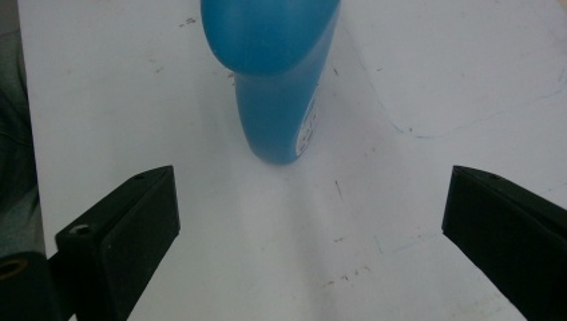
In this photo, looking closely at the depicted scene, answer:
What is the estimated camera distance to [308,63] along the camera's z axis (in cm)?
12.3

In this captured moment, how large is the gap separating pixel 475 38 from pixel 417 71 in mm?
68

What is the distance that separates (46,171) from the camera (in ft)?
0.814

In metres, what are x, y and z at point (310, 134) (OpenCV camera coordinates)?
(0.023, -0.021, 0.239)

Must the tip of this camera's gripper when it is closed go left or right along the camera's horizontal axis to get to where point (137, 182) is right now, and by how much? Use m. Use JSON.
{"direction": "left", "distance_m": 0.050}

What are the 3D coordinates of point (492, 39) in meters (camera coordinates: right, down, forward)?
(0.196, -0.113, 0.270)

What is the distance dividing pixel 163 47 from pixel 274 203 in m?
0.184

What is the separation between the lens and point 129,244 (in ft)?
0.221

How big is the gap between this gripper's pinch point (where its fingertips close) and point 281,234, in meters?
0.128

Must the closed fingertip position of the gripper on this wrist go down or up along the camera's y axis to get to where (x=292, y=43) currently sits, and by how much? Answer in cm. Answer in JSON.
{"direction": "up", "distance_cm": 4.8}

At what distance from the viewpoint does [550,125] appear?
0.245 metres

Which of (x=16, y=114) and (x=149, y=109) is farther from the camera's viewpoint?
(x=16, y=114)

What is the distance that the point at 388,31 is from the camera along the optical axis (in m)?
0.275

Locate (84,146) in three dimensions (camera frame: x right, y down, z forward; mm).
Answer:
(-174, -12, 253)

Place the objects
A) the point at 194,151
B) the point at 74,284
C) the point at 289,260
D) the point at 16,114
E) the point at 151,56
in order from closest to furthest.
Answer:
the point at 74,284, the point at 289,260, the point at 194,151, the point at 151,56, the point at 16,114

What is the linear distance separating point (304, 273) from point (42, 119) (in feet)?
0.877

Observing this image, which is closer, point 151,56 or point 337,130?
point 337,130

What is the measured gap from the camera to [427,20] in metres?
0.277

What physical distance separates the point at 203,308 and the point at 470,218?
0.649 feet

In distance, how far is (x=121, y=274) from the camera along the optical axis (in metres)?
0.064

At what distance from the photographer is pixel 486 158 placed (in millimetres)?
239

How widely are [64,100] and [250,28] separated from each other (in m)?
0.252

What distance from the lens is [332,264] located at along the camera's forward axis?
221 millimetres

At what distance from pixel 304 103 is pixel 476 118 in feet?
0.598

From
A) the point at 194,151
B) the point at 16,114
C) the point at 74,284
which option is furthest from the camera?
the point at 16,114

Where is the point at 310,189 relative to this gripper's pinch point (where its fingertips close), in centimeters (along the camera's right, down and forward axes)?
(1.4, 1.7, 12.5)

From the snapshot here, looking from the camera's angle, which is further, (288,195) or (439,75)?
(439,75)
